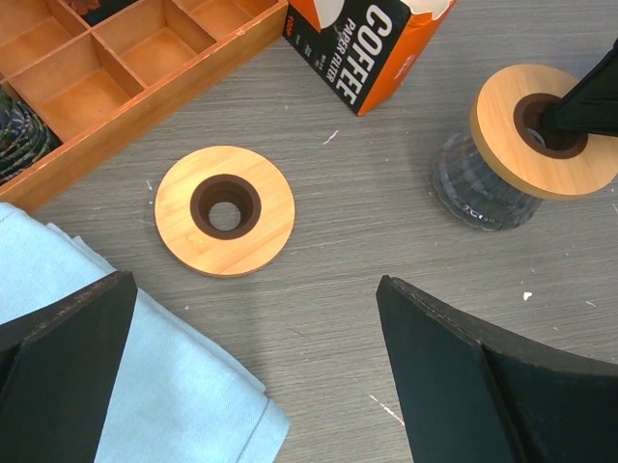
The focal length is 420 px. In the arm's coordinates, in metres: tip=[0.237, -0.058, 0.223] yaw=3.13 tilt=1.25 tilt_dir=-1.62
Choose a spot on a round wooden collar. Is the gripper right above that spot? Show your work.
Round wooden collar: at (225, 174)
Where the gripper would land: (229, 348)
Error right in the picture: about -0.010 m
Error up in the picture: about 0.146 m
Picture right, in the arm's axes = (cos(yaw), sin(yaw)) = (cos(3.13), sin(3.13)) = (-1.000, 0.012)
Picture up, in the arm's axes = (-sin(yaw), cos(yaw)) = (-0.012, -1.000)
Move = error right * picture right + error up * picture up = -0.010 * (-1.000, 0.012) + 0.146 * (-0.012, -1.000) = (0.008, -0.146) m
Goal = tip + move = (0.237, -0.058) + (0.008, -0.146) = (0.245, -0.204) m
Length of the move = sqrt(0.008^2 + (-0.146)^2) = 0.146 m
Lined up (within 0.02 m)? 0.146 >= 0.02, so no
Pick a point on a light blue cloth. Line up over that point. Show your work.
Light blue cloth: at (193, 414)
Where the gripper would land: (229, 348)
Error right in the picture: about -0.025 m
Error up in the picture: about -0.049 m
Picture right, in the arm's axes = (cos(yaw), sin(yaw)) = (cos(3.13), sin(3.13)) = (-1.000, 0.012)
Picture up, in the arm's axes = (-sin(yaw), cos(yaw)) = (-0.012, -1.000)
Move = error right * picture right + error up * picture up = -0.025 * (-1.000, 0.012) + (-0.049) * (-0.012, -1.000) = (0.026, 0.049) m
Goal = tip + move = (0.237, -0.058) + (0.026, 0.049) = (0.263, -0.009) m
Length of the move = sqrt(0.026^2 + 0.049^2) = 0.055 m
Lined up already (within 0.02 m)? 0.055 >= 0.02, so no
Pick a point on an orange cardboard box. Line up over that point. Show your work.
Orange cardboard box: at (361, 39)
Where the gripper would land: (229, 348)
Error right in the picture: about 0.106 m
Error up in the picture: about 0.258 m
Picture right, in the arm's axes = (cos(yaw), sin(yaw)) = (cos(3.13), sin(3.13)) = (-1.000, 0.012)
Picture up, in the arm's axes = (-sin(yaw), cos(yaw)) = (-0.012, -1.000)
Move = error right * picture right + error up * picture up = 0.106 * (-1.000, 0.012) + 0.258 * (-0.012, -1.000) = (-0.109, -0.257) m
Goal = tip + move = (0.237, -0.058) + (-0.109, -0.257) = (0.128, -0.315) m
Length of the move = sqrt((-0.109)^2 + (-0.257)^2) = 0.279 m
Lined up already (within 0.02 m)? 0.279 >= 0.02, so no
